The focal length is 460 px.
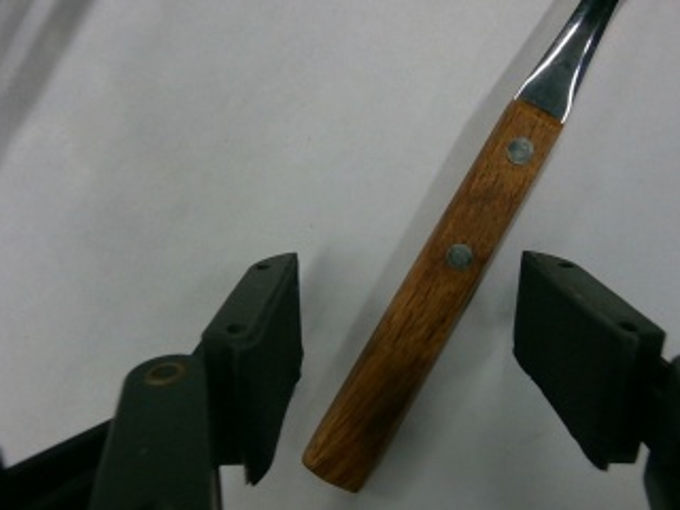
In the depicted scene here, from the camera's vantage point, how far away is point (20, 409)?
4.80 inches

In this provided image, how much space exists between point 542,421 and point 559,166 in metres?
0.064

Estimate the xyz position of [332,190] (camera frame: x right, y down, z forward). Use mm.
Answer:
(-2, -16, 115)

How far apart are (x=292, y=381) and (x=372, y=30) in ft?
0.279

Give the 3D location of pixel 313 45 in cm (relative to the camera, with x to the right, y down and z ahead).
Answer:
(-0.6, -5.2, 11.5)

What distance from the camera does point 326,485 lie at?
0.381 feet

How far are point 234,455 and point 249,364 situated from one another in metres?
0.015

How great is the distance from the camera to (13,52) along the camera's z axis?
12.1cm

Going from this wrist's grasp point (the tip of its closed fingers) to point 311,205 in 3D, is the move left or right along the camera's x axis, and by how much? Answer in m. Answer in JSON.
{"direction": "left", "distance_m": 0.024}

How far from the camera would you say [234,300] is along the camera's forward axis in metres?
0.078

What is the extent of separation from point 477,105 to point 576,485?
0.098 metres

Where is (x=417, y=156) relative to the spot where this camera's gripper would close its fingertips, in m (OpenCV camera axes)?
(0.002, -0.032, 0.000)

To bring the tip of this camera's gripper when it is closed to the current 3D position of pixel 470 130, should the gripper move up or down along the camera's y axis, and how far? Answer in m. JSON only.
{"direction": "up", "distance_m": 0.038}

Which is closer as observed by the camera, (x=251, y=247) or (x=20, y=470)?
(x=20, y=470)

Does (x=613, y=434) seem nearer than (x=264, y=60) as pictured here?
Yes

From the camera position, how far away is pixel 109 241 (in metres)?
0.120

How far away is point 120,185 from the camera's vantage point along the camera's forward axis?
0.120m

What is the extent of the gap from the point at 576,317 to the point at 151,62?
11.3cm

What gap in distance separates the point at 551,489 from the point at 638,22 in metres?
0.118

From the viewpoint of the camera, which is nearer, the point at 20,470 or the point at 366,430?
the point at 20,470

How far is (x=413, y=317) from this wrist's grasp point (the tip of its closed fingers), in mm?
9

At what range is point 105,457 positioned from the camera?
0.051m

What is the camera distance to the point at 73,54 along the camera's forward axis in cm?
12.0

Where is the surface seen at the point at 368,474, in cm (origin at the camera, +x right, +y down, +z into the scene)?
(0.7, 5.3, 11.0)

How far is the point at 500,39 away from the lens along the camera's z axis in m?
0.111
